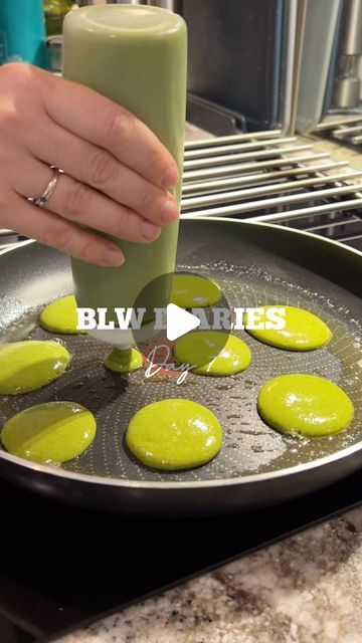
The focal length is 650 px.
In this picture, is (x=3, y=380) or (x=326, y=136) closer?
(x=3, y=380)

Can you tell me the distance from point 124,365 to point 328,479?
0.88ft

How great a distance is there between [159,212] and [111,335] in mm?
183

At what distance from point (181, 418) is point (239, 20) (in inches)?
37.9

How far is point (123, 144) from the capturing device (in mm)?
449

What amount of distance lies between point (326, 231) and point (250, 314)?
0.30 metres

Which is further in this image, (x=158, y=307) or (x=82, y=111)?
(x=158, y=307)

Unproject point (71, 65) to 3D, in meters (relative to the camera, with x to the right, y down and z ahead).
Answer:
(-0.08, -0.18, 0.47)

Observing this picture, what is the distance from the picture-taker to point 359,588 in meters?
0.44

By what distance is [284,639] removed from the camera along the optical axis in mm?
410

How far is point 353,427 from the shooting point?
59cm

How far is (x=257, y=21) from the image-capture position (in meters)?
1.21

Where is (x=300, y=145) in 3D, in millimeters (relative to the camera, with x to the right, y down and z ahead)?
(234, -347, 1284)

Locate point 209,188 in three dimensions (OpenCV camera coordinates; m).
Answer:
(0.04, -0.21, 1.01)

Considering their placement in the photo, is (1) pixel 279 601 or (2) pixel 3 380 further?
(2) pixel 3 380

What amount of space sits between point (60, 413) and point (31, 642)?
0.22 meters

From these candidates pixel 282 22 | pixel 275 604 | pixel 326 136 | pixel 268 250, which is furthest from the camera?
pixel 326 136

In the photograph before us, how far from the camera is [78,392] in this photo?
2.07 ft

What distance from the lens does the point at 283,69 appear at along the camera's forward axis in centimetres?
121

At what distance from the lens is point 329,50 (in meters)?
1.22

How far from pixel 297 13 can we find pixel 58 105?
2.77 ft

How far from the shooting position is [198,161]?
1.09 meters

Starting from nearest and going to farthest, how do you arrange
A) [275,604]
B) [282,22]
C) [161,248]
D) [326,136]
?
1. [275,604]
2. [161,248]
3. [282,22]
4. [326,136]
